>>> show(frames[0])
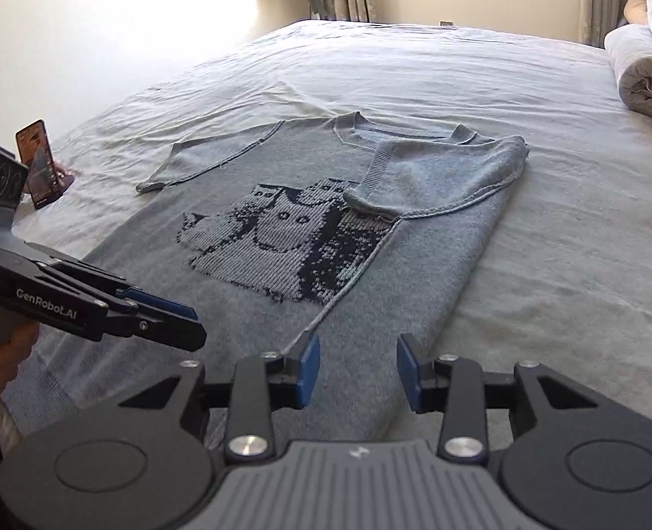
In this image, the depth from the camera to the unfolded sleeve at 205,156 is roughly 51.8 cm.
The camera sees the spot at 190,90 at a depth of 91.0 cm.
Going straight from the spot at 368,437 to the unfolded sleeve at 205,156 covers 46.6 cm.
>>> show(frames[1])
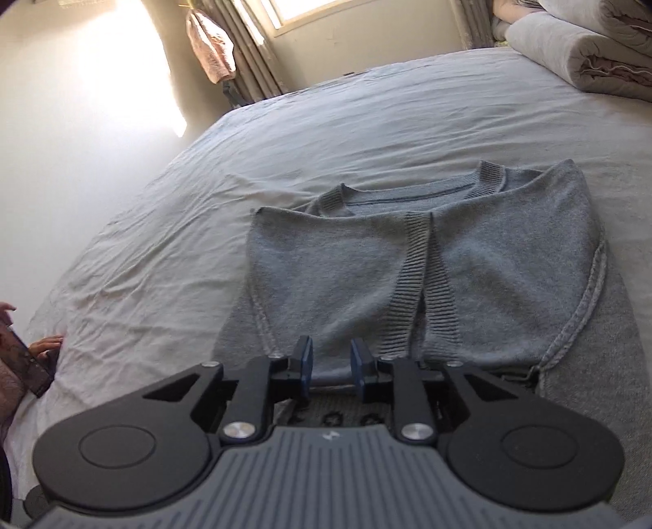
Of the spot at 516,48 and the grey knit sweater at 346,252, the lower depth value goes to the grey knit sweater at 346,252.
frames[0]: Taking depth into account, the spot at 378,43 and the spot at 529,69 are 53.1 cm apart.
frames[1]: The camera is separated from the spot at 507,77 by 50.2 cm.
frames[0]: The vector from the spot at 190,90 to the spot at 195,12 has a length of 121.5 cm.
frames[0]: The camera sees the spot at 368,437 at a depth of 19.1 cm.
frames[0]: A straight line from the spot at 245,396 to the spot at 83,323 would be 13.1 cm long.
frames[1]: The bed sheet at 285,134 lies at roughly 66.8 cm from the camera.
